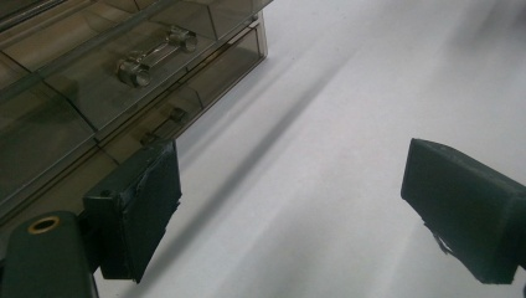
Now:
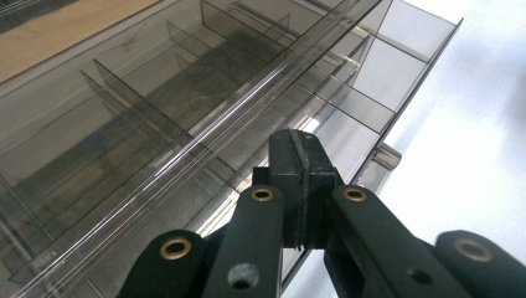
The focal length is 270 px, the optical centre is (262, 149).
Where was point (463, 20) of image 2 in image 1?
out of view
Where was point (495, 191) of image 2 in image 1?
[427, 117]
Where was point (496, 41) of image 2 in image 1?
out of view
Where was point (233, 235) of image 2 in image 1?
on the gripper
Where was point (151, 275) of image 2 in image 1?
on the gripper
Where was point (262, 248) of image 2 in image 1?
on the gripper
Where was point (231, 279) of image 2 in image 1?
on the gripper
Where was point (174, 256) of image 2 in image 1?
on the gripper
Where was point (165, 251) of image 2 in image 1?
on the gripper
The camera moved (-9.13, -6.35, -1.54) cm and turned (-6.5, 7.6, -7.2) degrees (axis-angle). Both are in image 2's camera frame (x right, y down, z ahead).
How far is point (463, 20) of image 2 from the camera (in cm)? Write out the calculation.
Same point in image 1: out of view, so can't triangulate
Depth ≈ 32.0 cm
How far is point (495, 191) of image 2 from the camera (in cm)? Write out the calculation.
Same point in image 1: (427, 117)
Lens distortion: small
Corrected for the turn = (427, 117) rotated by (6.5, -7.6, 7.2) degrees = (388, 107)
Disparity in x = 388 - 495 = -107 px
Pixels from centre = 388 - 262 = 126 px
Depth = (focal length · move right - pixels from centre · move ahead) / disparity = (270 · (-9.13) - 126 · (-1.54)) / (-107) = (-2465.1 - (-194.04)) / (-107) = -2271.06 / (-107) = 21.2 cm
